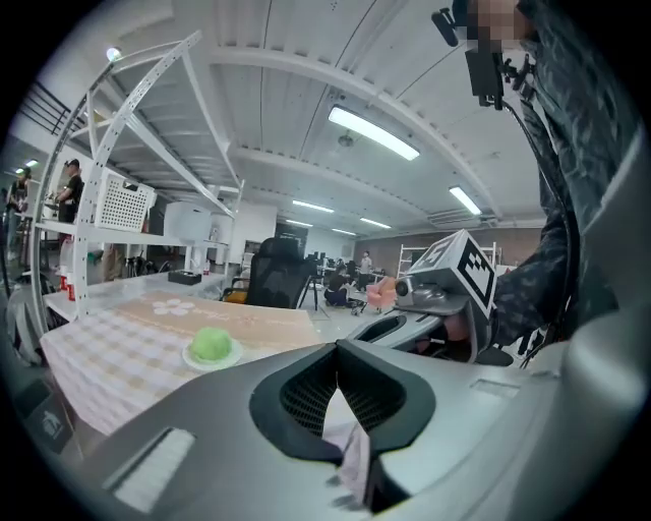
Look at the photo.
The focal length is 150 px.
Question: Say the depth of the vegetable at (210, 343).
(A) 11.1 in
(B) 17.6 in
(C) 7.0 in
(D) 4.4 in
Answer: (A)

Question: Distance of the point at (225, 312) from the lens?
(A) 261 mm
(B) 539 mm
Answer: (B)

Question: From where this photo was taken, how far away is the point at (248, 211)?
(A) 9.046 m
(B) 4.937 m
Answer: (B)

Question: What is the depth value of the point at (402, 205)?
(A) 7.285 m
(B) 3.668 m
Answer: (B)

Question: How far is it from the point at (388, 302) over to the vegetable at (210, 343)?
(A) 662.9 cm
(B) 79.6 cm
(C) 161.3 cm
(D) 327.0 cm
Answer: (D)

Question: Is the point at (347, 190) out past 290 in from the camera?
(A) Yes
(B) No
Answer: (B)

